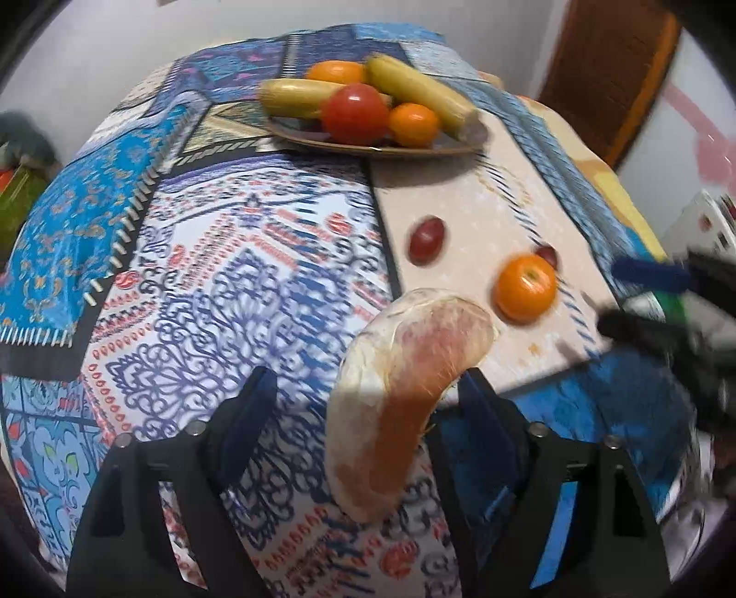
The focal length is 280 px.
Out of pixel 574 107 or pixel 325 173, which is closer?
pixel 325 173

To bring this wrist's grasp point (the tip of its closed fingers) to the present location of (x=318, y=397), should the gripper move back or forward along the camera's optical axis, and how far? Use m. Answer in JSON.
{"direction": "back", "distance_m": 0.019}

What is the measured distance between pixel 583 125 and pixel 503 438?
7.151 ft

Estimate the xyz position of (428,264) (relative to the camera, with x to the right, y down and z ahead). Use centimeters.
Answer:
(3.2, -1.7, 15.0)

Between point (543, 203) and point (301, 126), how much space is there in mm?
211

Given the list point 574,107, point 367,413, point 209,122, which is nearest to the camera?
point 367,413

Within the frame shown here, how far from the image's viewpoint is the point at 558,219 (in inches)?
7.26

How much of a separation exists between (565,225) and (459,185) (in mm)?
95

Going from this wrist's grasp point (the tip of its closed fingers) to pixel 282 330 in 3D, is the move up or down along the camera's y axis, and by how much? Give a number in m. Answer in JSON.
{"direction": "up", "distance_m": 0.019}

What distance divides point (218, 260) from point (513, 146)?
0.28 metres

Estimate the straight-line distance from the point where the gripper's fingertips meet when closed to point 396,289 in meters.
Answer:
0.04

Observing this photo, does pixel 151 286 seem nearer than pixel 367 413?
No

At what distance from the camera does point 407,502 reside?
8.6cm

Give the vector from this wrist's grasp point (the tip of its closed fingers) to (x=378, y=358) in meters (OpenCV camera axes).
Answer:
(0.004, -0.015, -0.039)

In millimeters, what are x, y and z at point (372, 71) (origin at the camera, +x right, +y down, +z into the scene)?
(3, -192, 184)

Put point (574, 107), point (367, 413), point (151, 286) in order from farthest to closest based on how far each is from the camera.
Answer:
point (574, 107) → point (151, 286) → point (367, 413)

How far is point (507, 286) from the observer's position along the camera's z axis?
122mm

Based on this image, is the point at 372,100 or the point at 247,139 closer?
the point at 372,100

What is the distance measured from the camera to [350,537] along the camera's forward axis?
7.5cm

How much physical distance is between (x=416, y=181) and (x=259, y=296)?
12.9 cm

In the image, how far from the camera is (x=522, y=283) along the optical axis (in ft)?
0.38

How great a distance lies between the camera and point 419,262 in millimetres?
149

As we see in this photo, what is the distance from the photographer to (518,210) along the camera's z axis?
179 mm

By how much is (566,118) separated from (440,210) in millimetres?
2139

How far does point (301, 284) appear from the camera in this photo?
0.455ft

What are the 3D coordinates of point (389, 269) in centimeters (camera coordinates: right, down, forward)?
(1.1, -1.4, 14.7)

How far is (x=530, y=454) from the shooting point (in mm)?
61
